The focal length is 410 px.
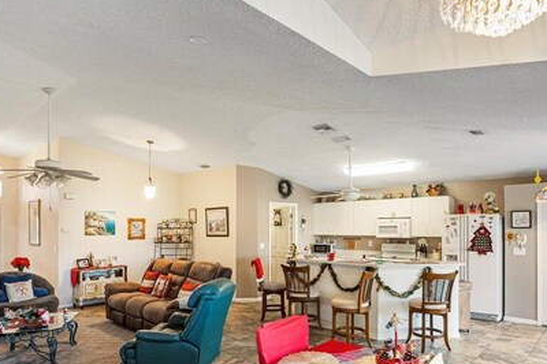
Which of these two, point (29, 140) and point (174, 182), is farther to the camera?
point (174, 182)

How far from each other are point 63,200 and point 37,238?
54.8 inches

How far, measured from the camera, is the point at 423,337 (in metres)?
4.79

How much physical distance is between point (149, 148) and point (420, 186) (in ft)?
16.8

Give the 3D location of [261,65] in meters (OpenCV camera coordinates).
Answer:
(-0.08, -0.88, 3.22)

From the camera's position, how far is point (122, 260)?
8.48 m

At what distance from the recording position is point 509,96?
3.29 m

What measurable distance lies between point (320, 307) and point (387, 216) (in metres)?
2.72

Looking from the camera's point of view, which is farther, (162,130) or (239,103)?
(162,130)

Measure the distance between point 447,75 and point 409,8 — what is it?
0.60 metres

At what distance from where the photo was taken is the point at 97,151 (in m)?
8.33

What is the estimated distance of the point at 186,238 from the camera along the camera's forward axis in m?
9.00

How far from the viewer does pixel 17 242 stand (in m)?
9.61

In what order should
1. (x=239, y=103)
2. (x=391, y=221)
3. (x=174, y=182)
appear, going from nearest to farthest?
1. (x=239, y=103)
2. (x=391, y=221)
3. (x=174, y=182)

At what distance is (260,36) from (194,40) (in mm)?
517

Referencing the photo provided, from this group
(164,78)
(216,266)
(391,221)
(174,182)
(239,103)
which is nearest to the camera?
(164,78)

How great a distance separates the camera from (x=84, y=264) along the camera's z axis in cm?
789

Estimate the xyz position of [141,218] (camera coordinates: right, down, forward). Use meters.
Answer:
(-2.79, 0.79, 8.88)

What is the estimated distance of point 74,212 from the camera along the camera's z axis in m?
7.90

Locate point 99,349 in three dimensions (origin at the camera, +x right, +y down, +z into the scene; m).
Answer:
(-2.16, 2.09, 5.11)

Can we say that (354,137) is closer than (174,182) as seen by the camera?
Yes

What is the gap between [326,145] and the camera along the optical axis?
6.03 metres

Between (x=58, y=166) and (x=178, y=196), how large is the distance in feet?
14.7
